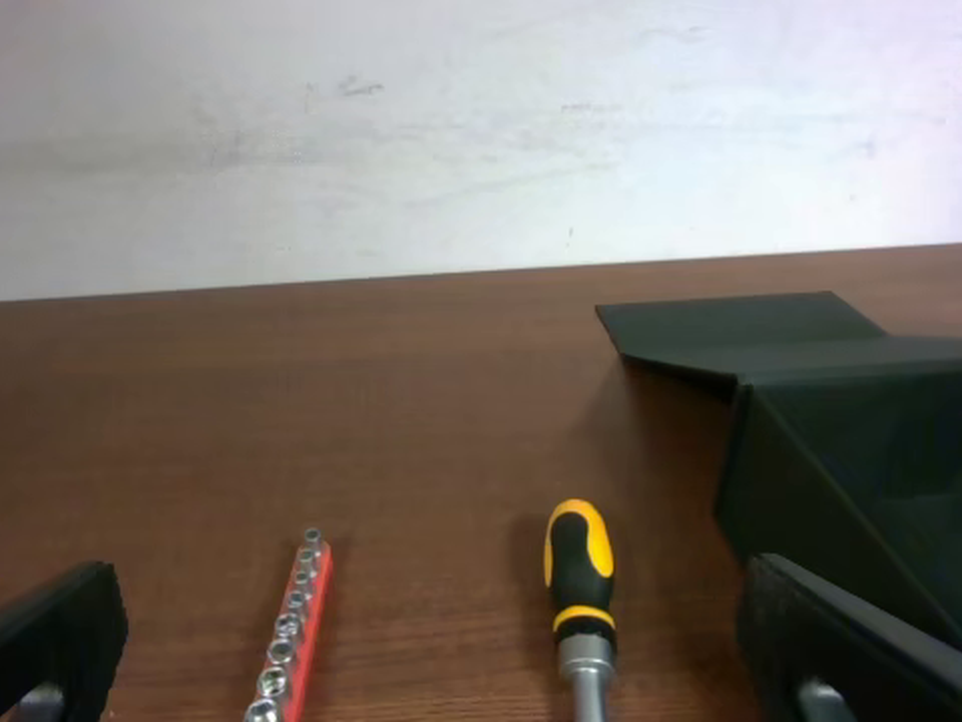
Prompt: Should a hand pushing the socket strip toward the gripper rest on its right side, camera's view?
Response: no

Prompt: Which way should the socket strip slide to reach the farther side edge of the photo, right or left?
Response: right

